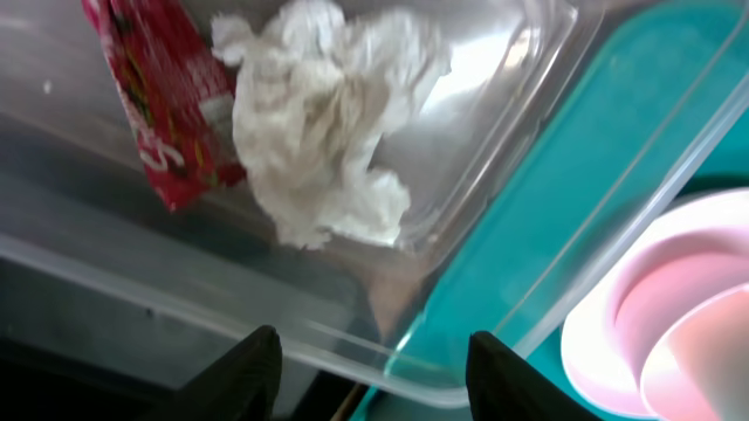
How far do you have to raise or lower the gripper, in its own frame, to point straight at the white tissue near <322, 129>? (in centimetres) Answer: 3.1cm up
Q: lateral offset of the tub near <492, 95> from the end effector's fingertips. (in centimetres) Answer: 6.3cm to the right
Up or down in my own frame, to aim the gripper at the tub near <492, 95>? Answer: up
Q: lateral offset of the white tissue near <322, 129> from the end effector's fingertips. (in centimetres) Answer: 2.3cm to the left
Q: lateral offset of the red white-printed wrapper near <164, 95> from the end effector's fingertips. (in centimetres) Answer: 9.2cm to the left
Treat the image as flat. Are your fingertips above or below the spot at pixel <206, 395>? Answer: above
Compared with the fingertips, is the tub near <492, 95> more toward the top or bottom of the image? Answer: top
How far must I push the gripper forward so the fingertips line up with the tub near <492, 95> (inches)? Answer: 5.5in
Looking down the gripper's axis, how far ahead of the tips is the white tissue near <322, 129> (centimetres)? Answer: 9.7cm
